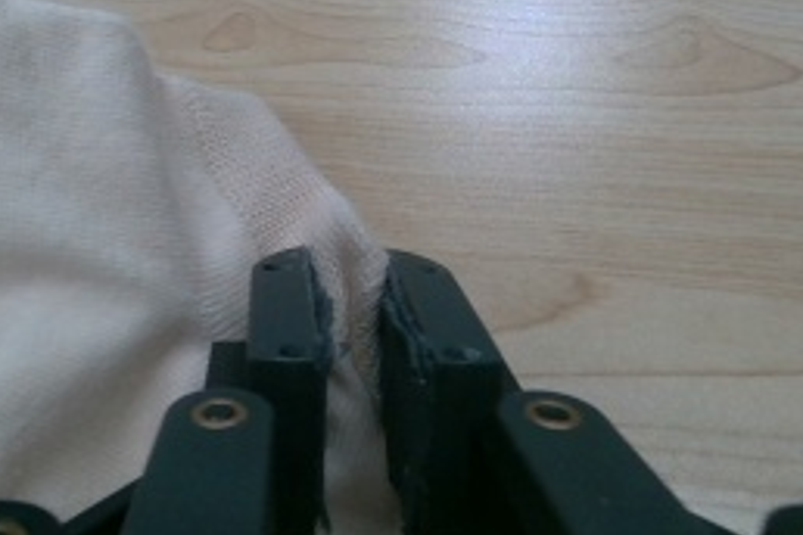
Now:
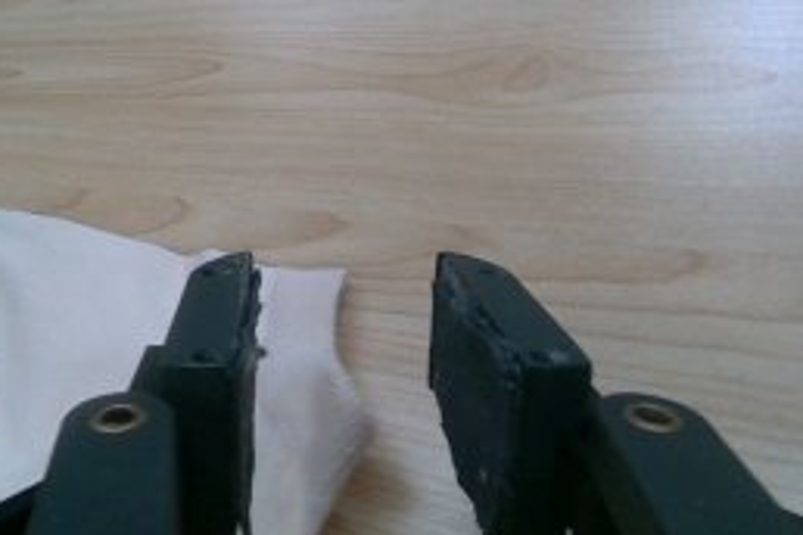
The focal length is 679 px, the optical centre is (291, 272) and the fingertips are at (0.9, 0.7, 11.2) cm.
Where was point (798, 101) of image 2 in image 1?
[503, 84]
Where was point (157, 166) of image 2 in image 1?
out of view
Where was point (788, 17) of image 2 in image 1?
out of view
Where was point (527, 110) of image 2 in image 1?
[228, 74]
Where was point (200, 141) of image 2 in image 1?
out of view
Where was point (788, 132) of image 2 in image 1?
[493, 117]
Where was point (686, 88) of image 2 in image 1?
[397, 62]
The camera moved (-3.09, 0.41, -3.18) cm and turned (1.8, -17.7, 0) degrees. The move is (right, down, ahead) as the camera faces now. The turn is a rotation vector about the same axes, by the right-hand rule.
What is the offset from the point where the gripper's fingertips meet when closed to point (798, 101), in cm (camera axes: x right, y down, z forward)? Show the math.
In image 1: (503, 84)
Lens distortion: small, but there's too little parallax to triangulate reliably
Depth by eye ≈ 15.9 cm
Right of the camera ≈ 12.0 cm
Down from the camera ≈ -4.1 cm
From the fingertips = (right, down, depth) - fingertips = (12.0, -4.1, 15.9) - (0.9, 0.7, 11.2) = (11.1, -4.8, 4.7) cm
Is that point where the fingertips would close? no
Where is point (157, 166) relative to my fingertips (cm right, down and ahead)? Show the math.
In image 1: out of view, so can't triangulate
Depth by eye ≈ 21.8 cm
Right of the camera = (x - centre x) * depth / focal length = (157 - 291) * 21.8 / 679 = -4.3 cm
Down from the camera = (y - centre y) * depth / focal length = (166 - 272) * 21.8 / 679 = -3.4 cm
From the fingertips = (right, down, depth) - fingertips = (-4.3, -3.4, 21.8) - (0.9, 0.7, 11.2) = (-5.2, -4.1, 10.6) cm
Is that point where the fingertips would close? no
